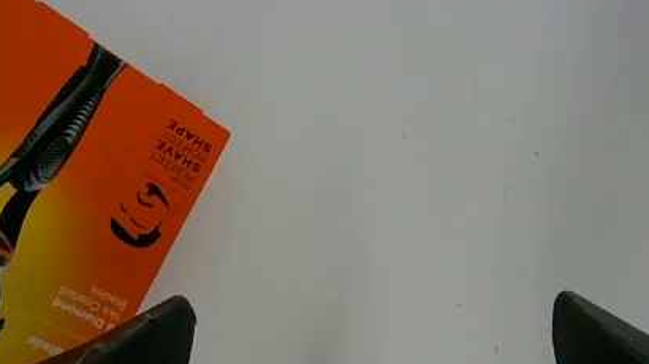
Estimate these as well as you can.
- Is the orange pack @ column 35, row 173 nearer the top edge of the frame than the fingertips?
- Yes.
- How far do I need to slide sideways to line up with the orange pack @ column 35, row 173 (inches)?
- Approximately 4.6 inches to the left.
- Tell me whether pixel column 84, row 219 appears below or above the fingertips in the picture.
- Pixel column 84, row 219 appears above the fingertips in the picture.
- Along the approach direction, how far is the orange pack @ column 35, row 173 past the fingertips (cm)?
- Approximately 7.1 centimeters.
